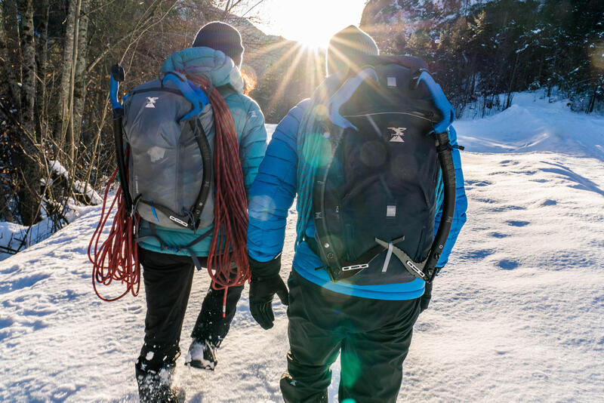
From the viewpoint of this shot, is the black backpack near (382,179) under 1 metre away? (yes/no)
yes

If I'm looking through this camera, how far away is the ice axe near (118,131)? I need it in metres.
1.118 metres

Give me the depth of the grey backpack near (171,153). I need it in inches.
40.5 inches

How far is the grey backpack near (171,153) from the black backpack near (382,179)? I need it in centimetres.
57.6 centimetres

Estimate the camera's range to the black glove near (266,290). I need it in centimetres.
110.0 centimetres

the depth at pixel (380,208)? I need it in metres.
0.847 metres

